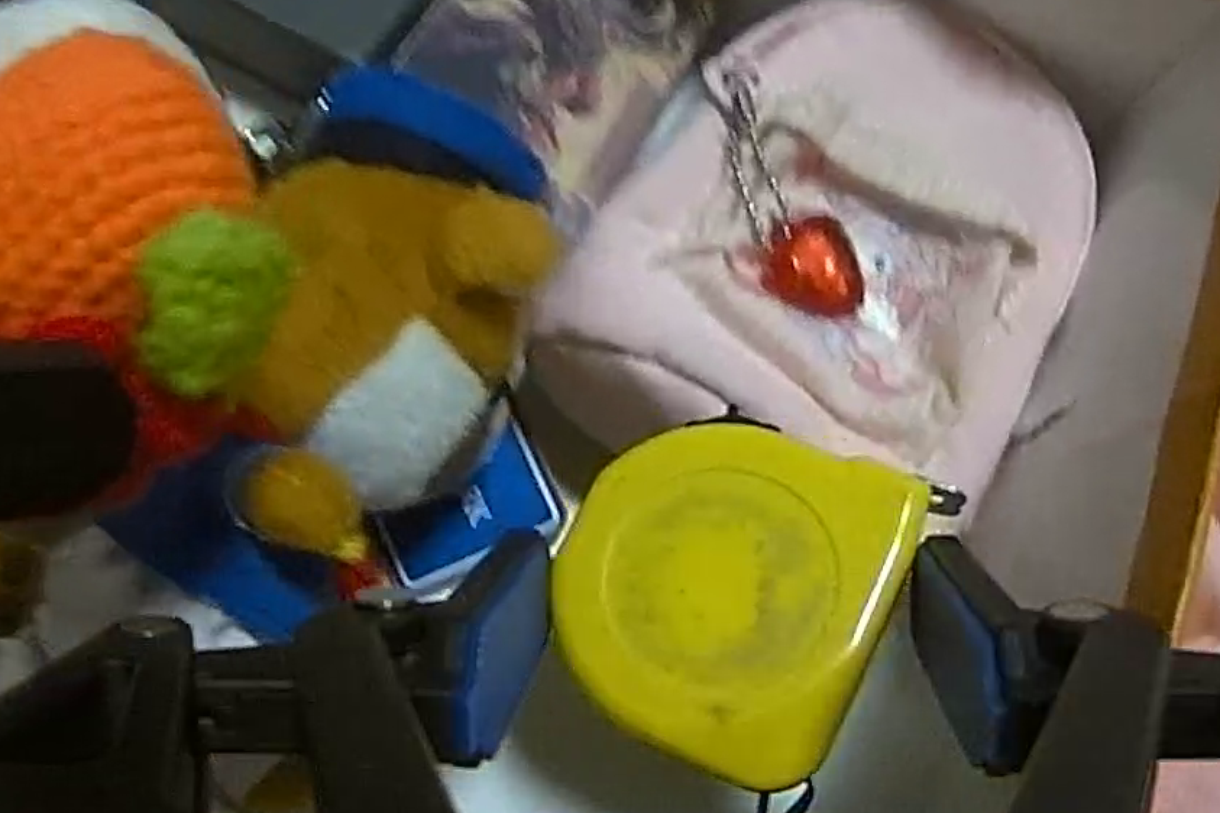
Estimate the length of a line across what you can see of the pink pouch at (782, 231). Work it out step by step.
True size ~ 8.7 cm
Opposite edges: (635, 168), (1045, 344)
Size in the image = sqrt((1045 - 635)**2 + (344 - 168)**2) = 446 px
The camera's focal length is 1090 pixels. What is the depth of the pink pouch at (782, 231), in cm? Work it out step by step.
Depth = focal length * true size / size in the image = 1090 * 8.7 / 446 = 21.3 cm
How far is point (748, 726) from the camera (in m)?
0.129
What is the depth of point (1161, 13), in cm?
21.3
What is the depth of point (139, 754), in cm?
6.3
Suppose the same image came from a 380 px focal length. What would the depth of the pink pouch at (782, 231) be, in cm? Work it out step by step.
Depth = focal length * true size / size in the image = 380 * 8.7 / 446 = 7.4 cm
